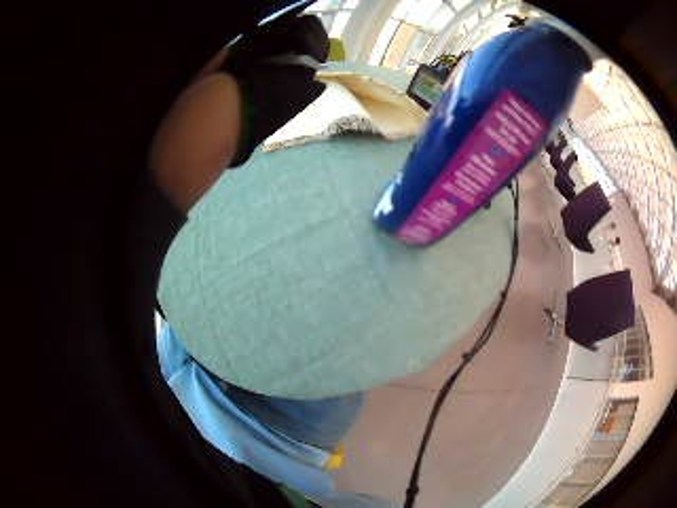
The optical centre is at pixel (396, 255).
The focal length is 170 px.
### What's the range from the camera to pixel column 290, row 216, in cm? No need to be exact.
Around 16 cm

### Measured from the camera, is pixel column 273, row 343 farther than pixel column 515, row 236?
No

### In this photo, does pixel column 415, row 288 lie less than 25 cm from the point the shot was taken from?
Yes

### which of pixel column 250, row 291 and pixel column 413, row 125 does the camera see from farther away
Pixel column 413, row 125

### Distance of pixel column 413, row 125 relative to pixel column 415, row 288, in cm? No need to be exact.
Around 29 cm

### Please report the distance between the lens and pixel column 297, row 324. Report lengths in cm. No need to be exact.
Around 14 cm

